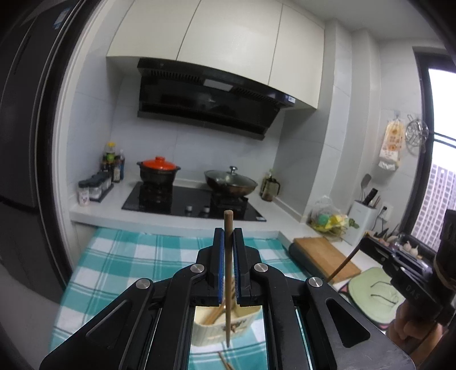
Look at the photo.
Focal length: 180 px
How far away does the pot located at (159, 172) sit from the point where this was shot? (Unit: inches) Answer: About 32.5 in
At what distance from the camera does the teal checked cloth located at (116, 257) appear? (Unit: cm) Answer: About 48.1 cm
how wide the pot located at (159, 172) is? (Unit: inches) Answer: About 5.9 in
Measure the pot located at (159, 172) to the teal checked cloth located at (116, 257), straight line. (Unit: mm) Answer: About 468 mm
